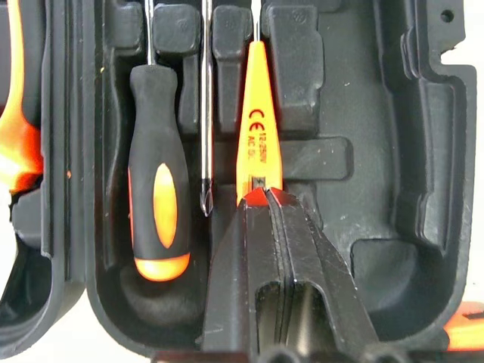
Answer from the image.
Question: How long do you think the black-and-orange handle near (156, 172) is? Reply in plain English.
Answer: Measured along its longest side, the black-and-orange handle near (156, 172) is about 0.080 m.

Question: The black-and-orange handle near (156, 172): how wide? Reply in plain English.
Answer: The black-and-orange handle near (156, 172) is roughly 0.021 m across.

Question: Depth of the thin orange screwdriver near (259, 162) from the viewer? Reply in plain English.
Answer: The photo places the thin orange screwdriver near (259, 162) at a depth of 0.112 m.

